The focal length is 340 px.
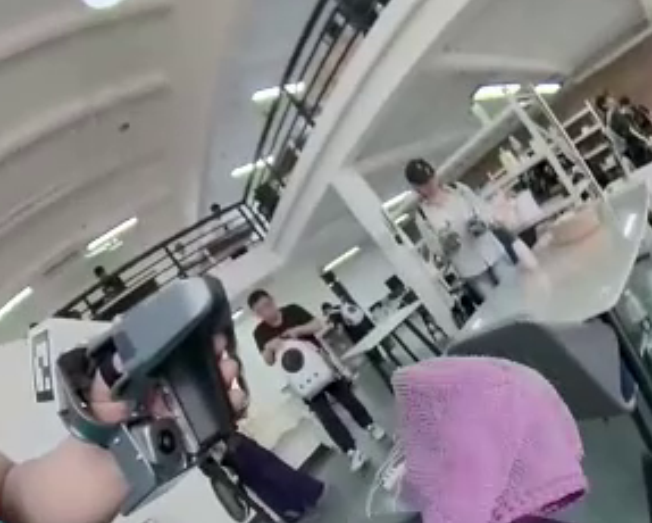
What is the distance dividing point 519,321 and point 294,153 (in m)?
4.984

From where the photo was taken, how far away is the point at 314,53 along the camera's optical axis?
378.8 centimetres

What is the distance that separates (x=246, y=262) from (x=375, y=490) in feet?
14.935

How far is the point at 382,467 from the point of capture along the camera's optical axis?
90.55 inches

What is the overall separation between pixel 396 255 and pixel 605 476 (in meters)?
3.323

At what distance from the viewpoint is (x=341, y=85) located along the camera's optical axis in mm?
3272

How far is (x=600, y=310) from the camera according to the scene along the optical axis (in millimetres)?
534

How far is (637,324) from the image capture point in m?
1.155

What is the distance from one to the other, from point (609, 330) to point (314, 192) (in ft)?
13.735

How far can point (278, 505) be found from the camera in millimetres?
2602

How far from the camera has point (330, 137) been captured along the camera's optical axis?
150.21 inches

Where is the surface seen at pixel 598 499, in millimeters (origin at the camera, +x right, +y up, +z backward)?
(881, -801, -720)

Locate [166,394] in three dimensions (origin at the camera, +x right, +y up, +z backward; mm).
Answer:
(-130, -96, -266)

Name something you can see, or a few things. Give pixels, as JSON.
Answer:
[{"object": "cloth", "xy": [478, 446]}]

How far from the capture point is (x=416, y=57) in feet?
8.815
